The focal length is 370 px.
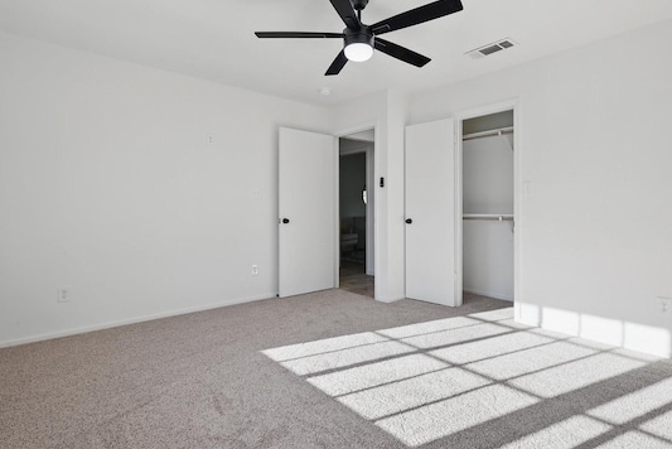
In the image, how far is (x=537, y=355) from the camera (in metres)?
2.74

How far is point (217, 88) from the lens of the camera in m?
4.11

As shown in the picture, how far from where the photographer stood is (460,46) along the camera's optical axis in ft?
10.1

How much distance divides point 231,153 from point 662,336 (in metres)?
4.22

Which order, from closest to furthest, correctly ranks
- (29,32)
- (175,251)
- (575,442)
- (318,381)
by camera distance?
(575,442), (318,381), (29,32), (175,251)

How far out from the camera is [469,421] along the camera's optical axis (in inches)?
74.6

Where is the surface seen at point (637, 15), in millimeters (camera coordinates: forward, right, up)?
(2552, 2156, 1494)

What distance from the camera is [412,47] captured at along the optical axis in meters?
3.12

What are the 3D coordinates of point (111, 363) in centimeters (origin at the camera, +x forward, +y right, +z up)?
(270, -156, -96)

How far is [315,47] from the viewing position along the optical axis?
3142mm

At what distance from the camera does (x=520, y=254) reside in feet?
11.5

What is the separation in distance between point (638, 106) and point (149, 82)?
4.25m

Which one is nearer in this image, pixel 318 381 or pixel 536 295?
pixel 318 381

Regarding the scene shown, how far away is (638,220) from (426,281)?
6.93 feet

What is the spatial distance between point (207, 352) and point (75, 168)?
1.99 meters

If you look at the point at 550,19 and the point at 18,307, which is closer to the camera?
the point at 550,19

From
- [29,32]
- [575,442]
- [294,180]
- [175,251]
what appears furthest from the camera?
[294,180]

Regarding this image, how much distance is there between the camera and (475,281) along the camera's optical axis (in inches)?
186

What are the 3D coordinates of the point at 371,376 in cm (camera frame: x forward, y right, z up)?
(242, 23, -96)

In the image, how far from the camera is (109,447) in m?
1.77

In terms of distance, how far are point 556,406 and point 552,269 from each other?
159 centimetres

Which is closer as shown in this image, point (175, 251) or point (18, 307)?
point (18, 307)

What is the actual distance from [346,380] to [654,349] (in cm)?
231
